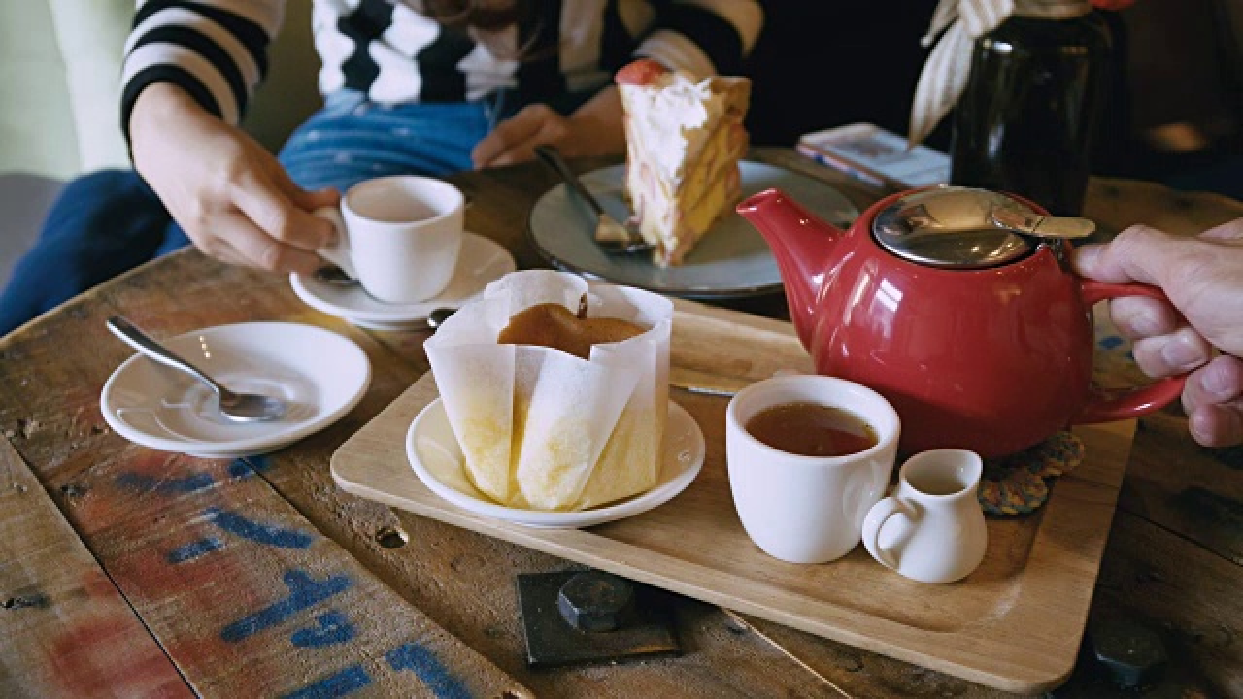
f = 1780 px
To grasp the slice of cake, the gripper must open about 3.0 inches.
The longest side of the red teapot at pixel [952, 315] is approximately 8.8 inches.
A grasp on the muffin in paper wrapper requires a jaw opening of about 4.6 inches.
